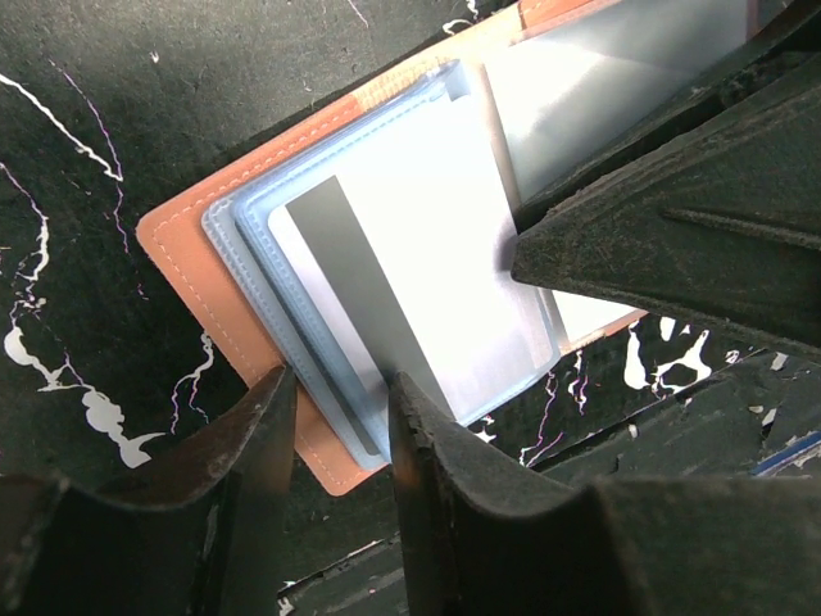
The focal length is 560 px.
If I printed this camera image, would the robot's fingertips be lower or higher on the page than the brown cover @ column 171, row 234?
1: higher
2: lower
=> 2: lower
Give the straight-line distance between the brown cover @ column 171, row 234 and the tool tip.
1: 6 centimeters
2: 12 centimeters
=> 1: 6 centimeters
